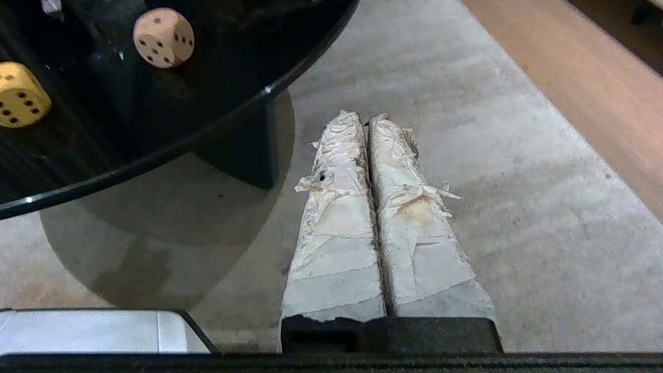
how wide would u say the tan die at (164,37) is
Answer in cm.
~6.6 centimetres
